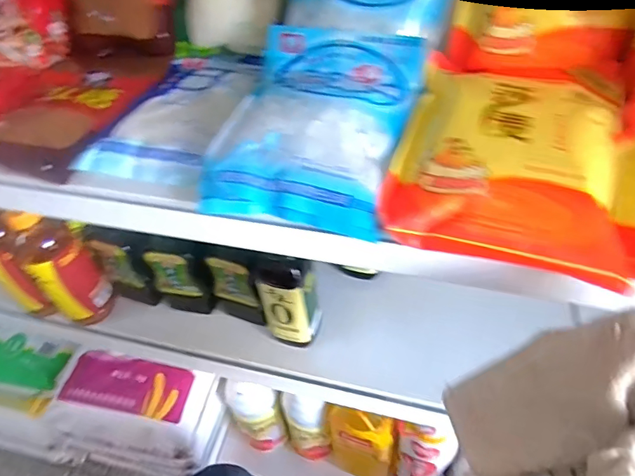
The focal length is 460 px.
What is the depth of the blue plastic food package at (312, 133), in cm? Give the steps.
Edge pixels: (328, 29), (295, 223)
Real size ≈ 17.3 cm
Size in pixels = √((328 − 295)² + (223 − 29)²) = 197 px
Depth = focal length × real size / size in pixels = 460 × 17.3 / 197 = 40.4 cm
